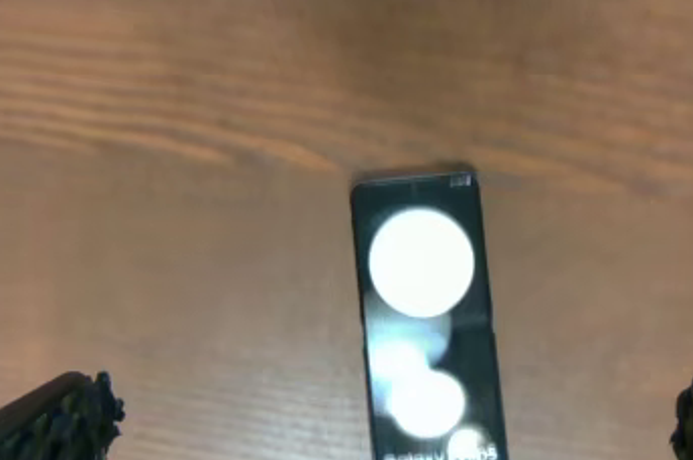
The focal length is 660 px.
[INFO] jaw tips to the phone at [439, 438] forward along the gripper's pointing direction: 17 cm
[INFO] side shift to align with the phone: 2 cm right
[INFO] wrist image vertical delta from the tool axis to the phone: 20 cm down
